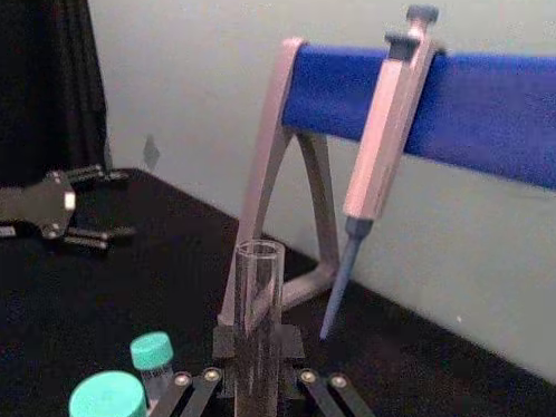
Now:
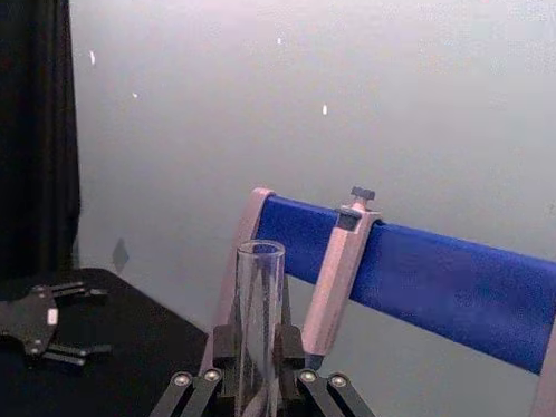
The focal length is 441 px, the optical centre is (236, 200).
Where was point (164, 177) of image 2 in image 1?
[186, 57]
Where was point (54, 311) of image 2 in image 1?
[71, 196]
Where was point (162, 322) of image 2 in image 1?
[196, 212]
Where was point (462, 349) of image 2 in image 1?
[533, 212]
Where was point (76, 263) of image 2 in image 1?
[110, 165]
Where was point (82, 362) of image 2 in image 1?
[104, 246]
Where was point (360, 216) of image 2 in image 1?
[417, 43]
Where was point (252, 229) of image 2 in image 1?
[283, 90]
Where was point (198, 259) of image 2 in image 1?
[228, 143]
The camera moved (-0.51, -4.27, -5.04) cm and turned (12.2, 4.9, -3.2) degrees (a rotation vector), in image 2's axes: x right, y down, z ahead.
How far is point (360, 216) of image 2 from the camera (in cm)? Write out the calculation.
Same point in image 1: (417, 43)
Lens distortion: small
Corrected for the turn = (417, 43) rotated by (-12.2, -4.9, 3.2) degrees = (372, 154)
Parallax in y = 154 - 216 = -62 px
Pixels from centre = 154 - 200 = -46 px
Depth = (focal length * move down - pixels from centre * move ahead) / parallax = (441 * (-4.27) - (-46) * (-5.04)) / (-62) = (-1883.07 - 231.84) / (-62) = -2114.91 / (-62) = 34.1 cm
